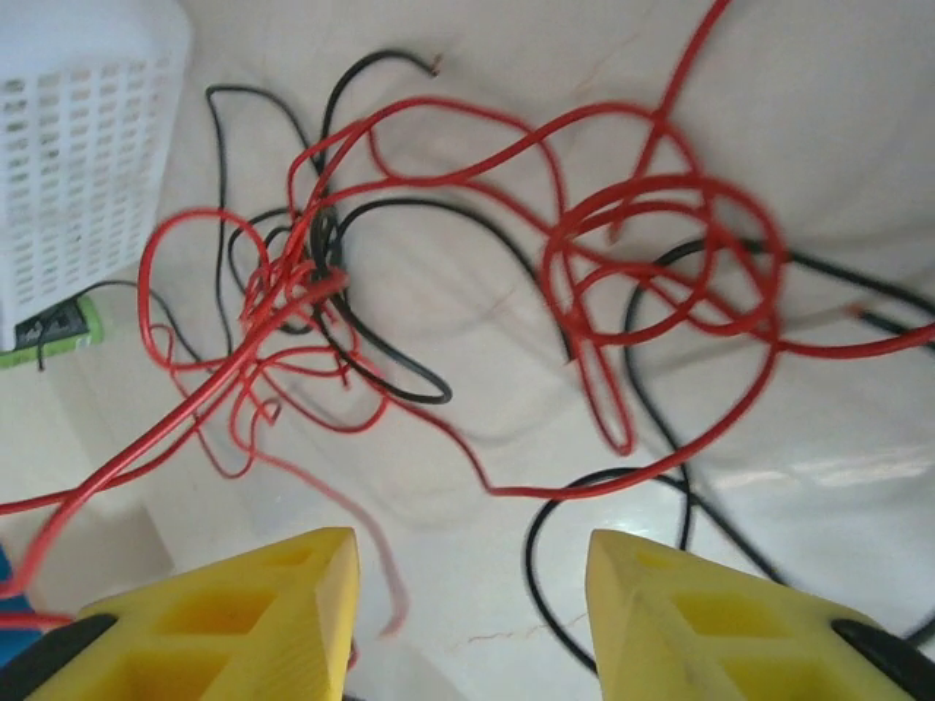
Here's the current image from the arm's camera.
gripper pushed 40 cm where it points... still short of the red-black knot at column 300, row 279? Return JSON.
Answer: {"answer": false}
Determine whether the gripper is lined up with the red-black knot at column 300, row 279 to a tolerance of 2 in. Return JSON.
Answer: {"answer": false}
